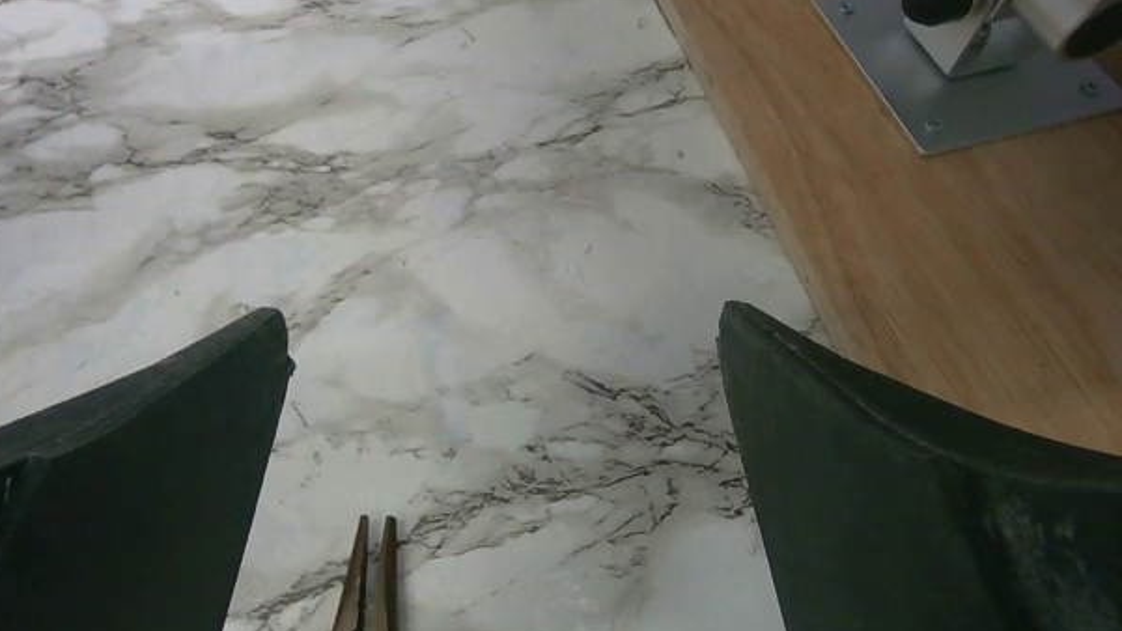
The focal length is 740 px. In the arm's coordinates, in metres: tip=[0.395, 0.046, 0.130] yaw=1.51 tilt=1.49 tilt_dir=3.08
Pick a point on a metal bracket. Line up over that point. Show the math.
Metal bracket: pixel (1044, 92)
Going straight down, the gripper lands at: (526, 490)
Gap right in the picture ≈ 0.224 m
Gap up in the picture ≈ 0.155 m
Picture right, in the arm's axes = (cos(yaw), sin(yaw)) = (cos(1.51), sin(1.51)) = (0.061, 0.998)
Picture up, in the arm's axes = (-sin(yaw), cos(yaw)) = (-0.998, 0.061)
Move = gap right × picture right + gap up × picture up = 0.224 × (0.061, 0.998) + 0.155 × (-0.998, 0.061) = (-0.141, 0.233) m
Goal = tip + move = (0.395, 0.046) + (-0.141, 0.233) = (0.254, 0.279) m
Length of the move = √((-0.141)² + 0.233²) = 0.272 m
Lined up before moving (within 0.02 m)? 0.272 ≥ 0.02, so no
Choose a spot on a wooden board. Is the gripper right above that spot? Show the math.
Wooden board: pixel (962, 271)
Going straight down, the gripper lands at: (526, 490)
Gap right in the picture ≈ 0.162 m
Gap up in the picture ≈ 0.071 m
Picture right, in the arm's axes = (cos(yaw), sin(yaw)) = (cos(1.51), sin(1.51)) = (0.061, 0.998)
Picture up, in the arm's axes = (-sin(yaw), cos(yaw)) = (-0.998, 0.061)
Move = gap right × picture right + gap up × picture up = 0.162 × (0.061, 0.998) + 0.071 × (-0.998, 0.061) = (-0.061, 0.166) m
Goal = tip + move = (0.395, 0.046) + (-0.061, 0.166) = (0.334, 0.212) m
Length of the move = √((-0.061)² + 0.166²) = 0.177 m
Lined up (within 0.02 m)? 0.177 ≥ 0.02, so no
